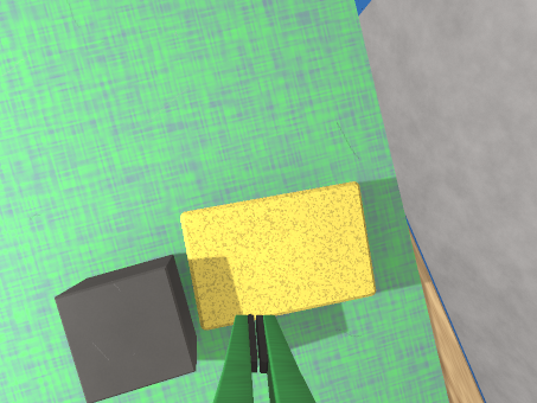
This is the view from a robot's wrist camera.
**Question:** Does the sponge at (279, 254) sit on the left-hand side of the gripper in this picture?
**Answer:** no

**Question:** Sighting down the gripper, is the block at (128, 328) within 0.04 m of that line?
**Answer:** no

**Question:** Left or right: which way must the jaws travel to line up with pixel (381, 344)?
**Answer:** Right!

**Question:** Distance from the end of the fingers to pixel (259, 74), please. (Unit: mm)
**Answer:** 158 mm in a straight line.

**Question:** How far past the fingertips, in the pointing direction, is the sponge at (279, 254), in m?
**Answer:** 0.062 m in the pointing direction.

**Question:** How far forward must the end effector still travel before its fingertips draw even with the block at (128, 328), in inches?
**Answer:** Close to 1.1 in.

